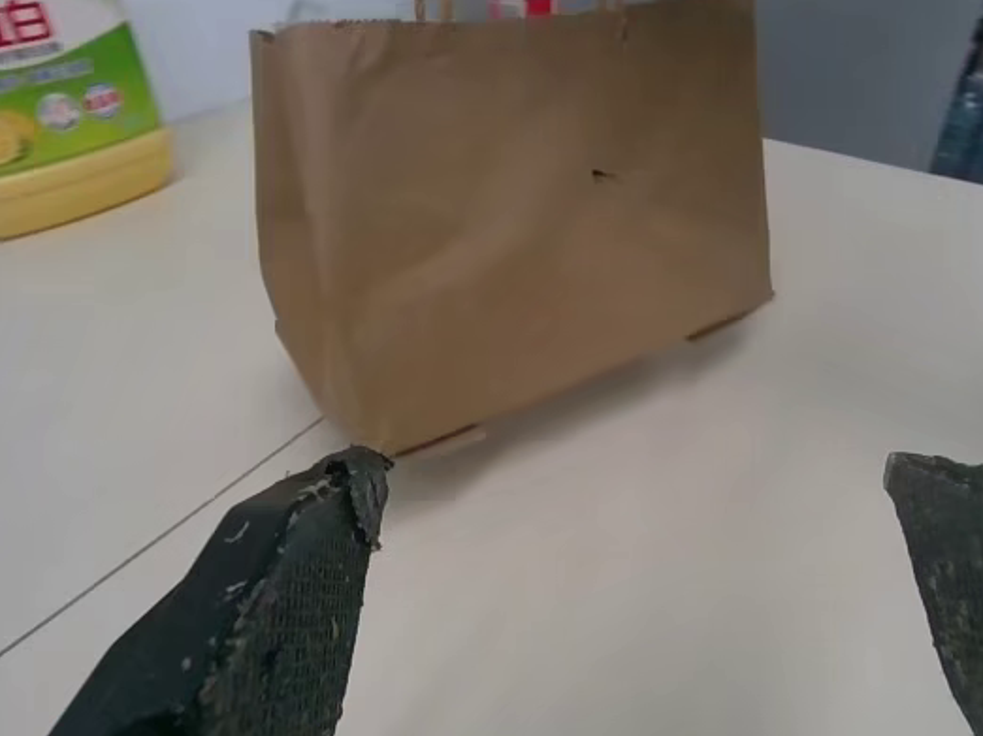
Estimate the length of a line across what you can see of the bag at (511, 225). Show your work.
True span ~ 20.8 cm
Edges: (258, 245), (765, 206)
Apparent span = sqrt((765 - 258)**2 + (245 - 206)**2) = 508 px
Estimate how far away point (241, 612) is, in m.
0.063
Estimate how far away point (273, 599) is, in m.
0.068
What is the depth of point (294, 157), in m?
0.226
